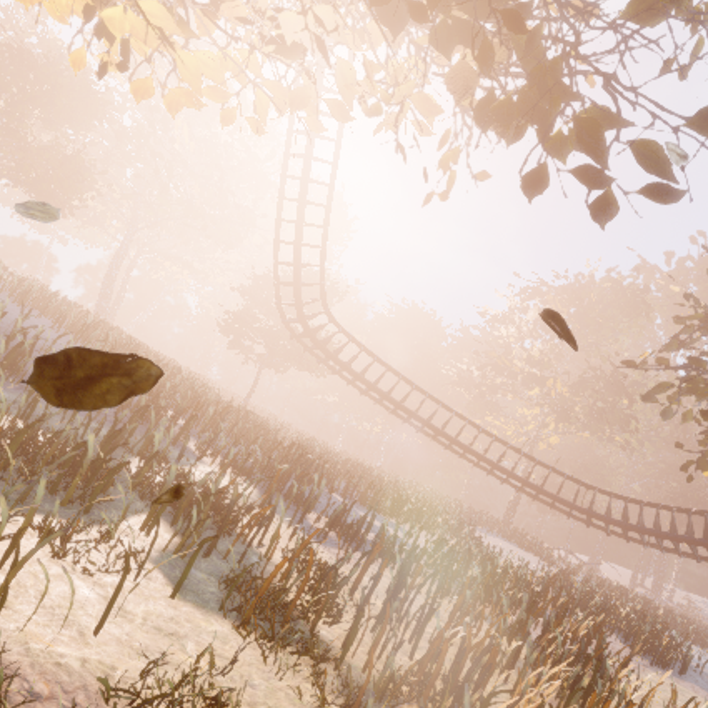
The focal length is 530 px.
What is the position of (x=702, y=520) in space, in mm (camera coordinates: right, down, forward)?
(33077, 15839, 46582)

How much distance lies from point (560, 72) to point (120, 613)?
6823 mm

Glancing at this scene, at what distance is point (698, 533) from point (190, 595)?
182ft

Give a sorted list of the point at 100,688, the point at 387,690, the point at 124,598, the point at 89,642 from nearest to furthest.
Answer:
the point at 100,688
the point at 89,642
the point at 124,598
the point at 387,690

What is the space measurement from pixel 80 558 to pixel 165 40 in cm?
600

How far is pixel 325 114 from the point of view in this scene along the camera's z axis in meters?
23.0

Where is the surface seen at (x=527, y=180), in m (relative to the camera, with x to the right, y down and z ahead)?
(1.60, -1.56, 4.83)

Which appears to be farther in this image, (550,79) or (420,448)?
(420,448)

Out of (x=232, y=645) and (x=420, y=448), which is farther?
(x=420, y=448)

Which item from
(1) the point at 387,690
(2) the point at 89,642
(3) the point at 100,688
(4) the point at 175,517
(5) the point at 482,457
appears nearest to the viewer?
(3) the point at 100,688

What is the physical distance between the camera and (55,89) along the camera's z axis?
3049cm

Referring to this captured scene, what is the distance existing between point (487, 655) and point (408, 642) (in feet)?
5.64

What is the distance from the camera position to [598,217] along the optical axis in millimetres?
4705

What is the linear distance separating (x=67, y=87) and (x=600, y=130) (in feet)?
110

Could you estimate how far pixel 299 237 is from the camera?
77.3 ft

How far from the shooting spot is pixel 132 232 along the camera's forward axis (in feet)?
143

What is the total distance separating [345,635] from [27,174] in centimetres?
3188

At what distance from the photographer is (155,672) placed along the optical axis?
16.5ft

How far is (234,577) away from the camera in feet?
24.0

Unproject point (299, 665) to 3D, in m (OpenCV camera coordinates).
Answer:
(-0.63, 3.74, 6.21)

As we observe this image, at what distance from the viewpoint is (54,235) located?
7253 cm

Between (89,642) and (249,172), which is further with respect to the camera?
(249,172)

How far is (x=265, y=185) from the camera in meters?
45.1
